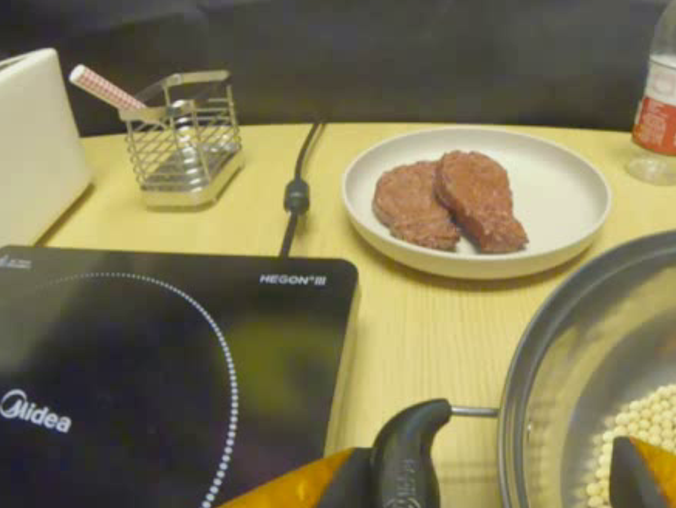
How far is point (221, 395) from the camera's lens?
0.195m

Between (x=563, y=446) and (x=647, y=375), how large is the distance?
0.231ft

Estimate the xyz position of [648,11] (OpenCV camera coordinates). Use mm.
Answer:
(331, -322, 416)

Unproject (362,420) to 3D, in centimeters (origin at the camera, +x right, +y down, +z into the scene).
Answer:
(0.9, 9.7, 24.2)

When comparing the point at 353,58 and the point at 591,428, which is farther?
the point at 353,58

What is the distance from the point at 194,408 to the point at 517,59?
51.1 cm

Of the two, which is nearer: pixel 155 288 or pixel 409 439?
pixel 409 439

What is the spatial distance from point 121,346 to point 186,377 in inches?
1.73

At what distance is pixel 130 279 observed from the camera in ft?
0.864

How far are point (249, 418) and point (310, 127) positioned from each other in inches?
18.06

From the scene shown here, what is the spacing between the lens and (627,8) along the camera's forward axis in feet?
1.381

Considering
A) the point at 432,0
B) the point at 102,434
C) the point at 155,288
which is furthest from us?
the point at 432,0

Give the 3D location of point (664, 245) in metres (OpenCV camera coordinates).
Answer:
(0.158, -0.004, 0.203)

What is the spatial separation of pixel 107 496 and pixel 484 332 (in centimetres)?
23.0

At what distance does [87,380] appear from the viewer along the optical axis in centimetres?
20.6

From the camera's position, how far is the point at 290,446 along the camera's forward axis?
174 mm

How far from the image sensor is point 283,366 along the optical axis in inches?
8.14

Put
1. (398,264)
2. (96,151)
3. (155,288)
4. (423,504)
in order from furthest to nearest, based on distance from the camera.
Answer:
(96,151) > (398,264) > (155,288) > (423,504)

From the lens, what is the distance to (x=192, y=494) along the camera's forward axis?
0.157m

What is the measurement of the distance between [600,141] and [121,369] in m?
0.524

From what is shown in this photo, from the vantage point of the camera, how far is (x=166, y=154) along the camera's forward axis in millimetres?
445

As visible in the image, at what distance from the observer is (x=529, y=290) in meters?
0.309

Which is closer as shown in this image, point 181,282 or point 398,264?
point 181,282
